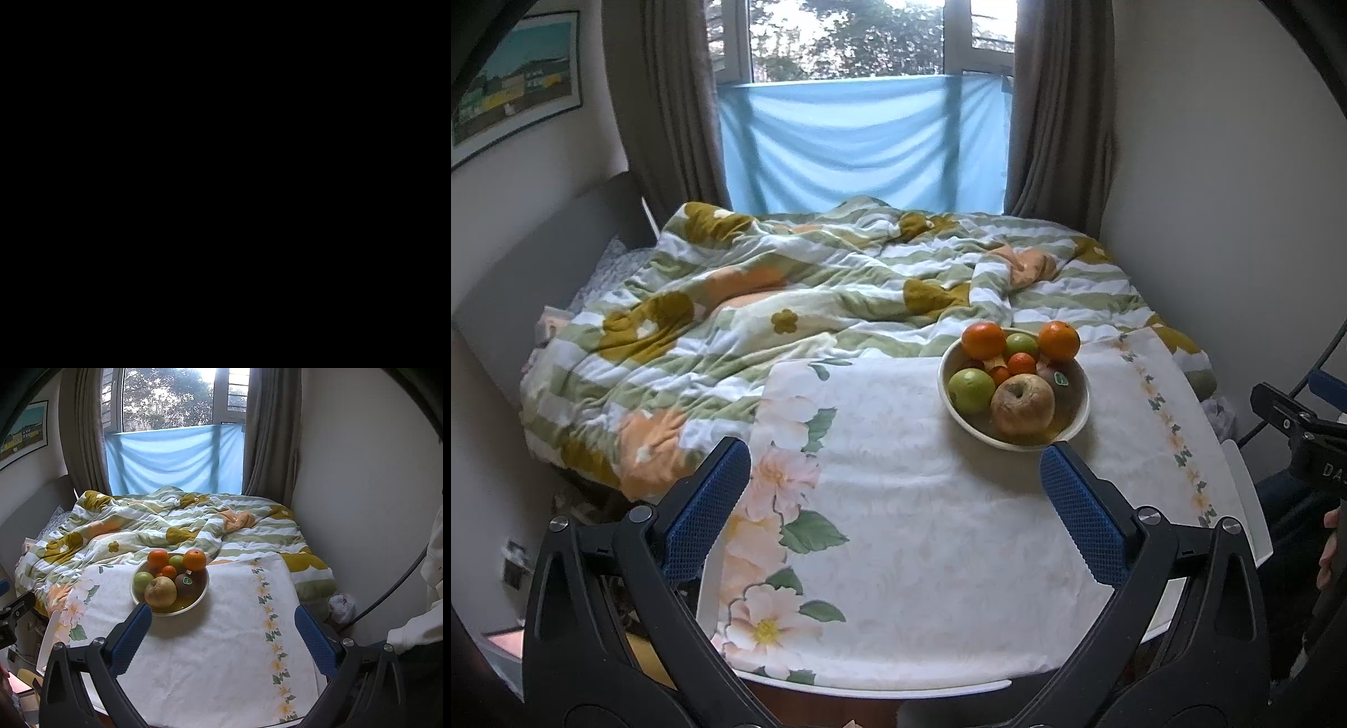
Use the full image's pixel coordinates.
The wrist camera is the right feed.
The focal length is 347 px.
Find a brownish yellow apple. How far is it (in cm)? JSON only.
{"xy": [1022, 405], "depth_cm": 33.5}
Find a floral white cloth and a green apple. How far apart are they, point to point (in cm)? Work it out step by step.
Floral white cloth: pixel (928, 533), depth ≈ 30.4 cm
Green apple: pixel (972, 388), depth ≈ 37.7 cm
Difference in the image plane ≈ 14.7 cm
Depth difference = 37.7 - 30.4 = 7.3 cm
Straight-line distance = √(difference in the image plane² + depth difference²) = √(14.7² + 7.3²) = 16.4 cm
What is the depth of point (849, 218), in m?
1.218
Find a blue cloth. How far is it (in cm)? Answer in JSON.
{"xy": [866, 152], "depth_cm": 136.3}
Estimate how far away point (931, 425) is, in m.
0.402
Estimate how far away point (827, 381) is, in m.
0.456
